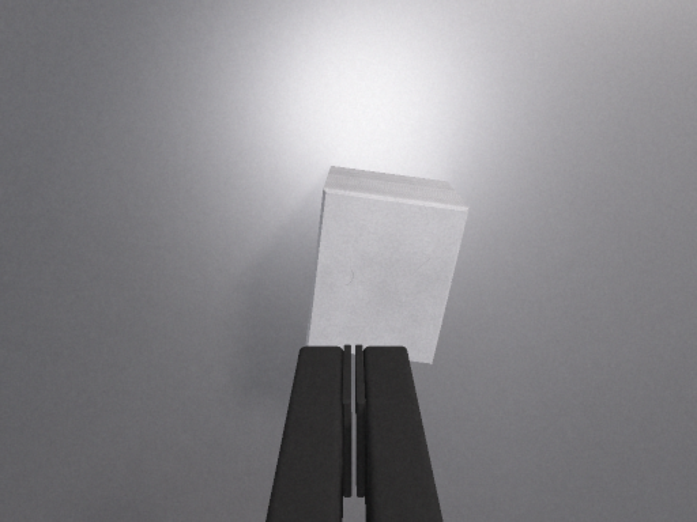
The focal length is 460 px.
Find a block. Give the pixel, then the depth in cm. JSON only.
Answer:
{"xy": [384, 261], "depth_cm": 16.4}

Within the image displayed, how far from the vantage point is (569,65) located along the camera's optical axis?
179 mm

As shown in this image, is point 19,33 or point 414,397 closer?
point 414,397

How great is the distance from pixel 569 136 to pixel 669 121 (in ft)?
0.13

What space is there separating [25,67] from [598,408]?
1.007 ft

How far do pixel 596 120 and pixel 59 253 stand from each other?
0.24m

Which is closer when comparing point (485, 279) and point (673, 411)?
point (485, 279)

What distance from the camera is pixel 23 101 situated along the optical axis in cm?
18.9

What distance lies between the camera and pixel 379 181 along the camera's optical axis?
0.582ft

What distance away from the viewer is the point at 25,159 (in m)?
0.20

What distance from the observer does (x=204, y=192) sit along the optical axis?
201 millimetres

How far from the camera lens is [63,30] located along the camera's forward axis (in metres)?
0.18

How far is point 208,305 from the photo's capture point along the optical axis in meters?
0.22

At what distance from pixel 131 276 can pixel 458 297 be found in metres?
0.15

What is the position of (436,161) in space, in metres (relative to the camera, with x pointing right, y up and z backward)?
(0.037, 0.042, -0.194)

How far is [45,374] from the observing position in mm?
240

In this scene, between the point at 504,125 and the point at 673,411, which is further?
the point at 673,411

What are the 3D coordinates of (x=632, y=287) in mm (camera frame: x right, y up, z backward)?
(132, -12, -213)
